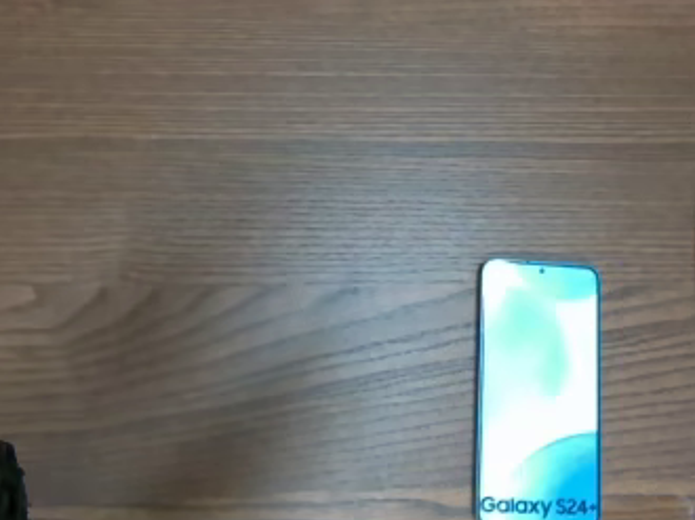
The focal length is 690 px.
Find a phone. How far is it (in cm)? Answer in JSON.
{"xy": [538, 407], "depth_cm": 41.0}
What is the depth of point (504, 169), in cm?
44.0
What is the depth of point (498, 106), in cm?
44.7
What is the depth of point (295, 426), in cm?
39.9
